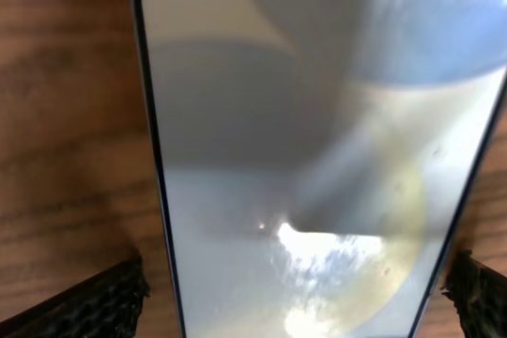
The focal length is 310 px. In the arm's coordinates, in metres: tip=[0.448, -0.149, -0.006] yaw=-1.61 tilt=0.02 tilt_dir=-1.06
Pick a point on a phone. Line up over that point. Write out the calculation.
Phone: at (327, 99)
Where the gripper would land: (285, 274)
Gap right in the picture ≈ 0.009 m
Gap up in the picture ≈ 0.055 m
Picture right, in the arm's axes = (cos(yaw), sin(yaw)) = (cos(-1.61), sin(-1.61)) = (-0.039, -0.999)
Picture up, in the arm's axes = (-sin(yaw), cos(yaw)) = (0.999, -0.039)
Move = gap right × picture right + gap up × picture up = 0.009 × (-0.039, -0.999) + 0.055 × (0.999, -0.039) = (0.055, -0.011) m
Goal = tip + move = (0.448, -0.149) + (0.055, -0.011) = (0.503, -0.160) m
Distance to move = √(0.055² + (-0.011)²) = 0.056 m
Lined up to begin with (within 0.02 m)? 0.056 ≥ 0.02, so no
